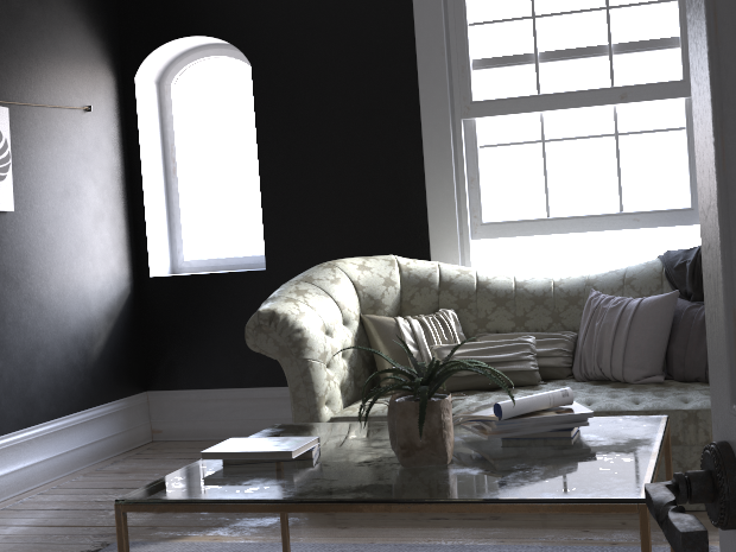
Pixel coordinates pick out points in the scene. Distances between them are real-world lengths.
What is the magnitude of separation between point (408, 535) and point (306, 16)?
3.55 m

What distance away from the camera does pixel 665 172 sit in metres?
5.91

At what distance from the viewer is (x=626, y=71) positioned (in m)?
5.90

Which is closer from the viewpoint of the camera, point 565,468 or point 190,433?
point 565,468

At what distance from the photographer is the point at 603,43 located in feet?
19.5

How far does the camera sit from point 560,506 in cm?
256

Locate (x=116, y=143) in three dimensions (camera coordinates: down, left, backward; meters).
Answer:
(-0.86, 1.62, -6.93)

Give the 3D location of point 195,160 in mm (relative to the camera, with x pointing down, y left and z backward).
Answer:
(-786, 1173, -7274)

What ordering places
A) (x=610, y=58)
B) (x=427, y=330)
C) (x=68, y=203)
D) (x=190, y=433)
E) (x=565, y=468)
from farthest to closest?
1. (x=190, y=433)
2. (x=68, y=203)
3. (x=610, y=58)
4. (x=427, y=330)
5. (x=565, y=468)

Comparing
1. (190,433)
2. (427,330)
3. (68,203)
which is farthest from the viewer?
(190,433)

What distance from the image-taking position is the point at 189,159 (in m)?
7.29

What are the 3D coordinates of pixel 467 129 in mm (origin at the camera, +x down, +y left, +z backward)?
(-872, -592, -6248)

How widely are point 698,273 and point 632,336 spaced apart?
55 cm

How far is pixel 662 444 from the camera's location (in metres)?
3.13

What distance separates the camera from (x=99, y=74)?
6.78 m

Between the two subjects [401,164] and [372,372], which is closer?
[372,372]

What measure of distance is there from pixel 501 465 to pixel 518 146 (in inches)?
138

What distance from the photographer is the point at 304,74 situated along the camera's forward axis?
6619 mm

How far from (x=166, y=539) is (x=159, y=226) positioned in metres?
3.02

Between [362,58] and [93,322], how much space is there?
231cm

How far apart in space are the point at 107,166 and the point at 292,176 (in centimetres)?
119

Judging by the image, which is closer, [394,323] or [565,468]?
[565,468]

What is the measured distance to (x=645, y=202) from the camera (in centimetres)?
596
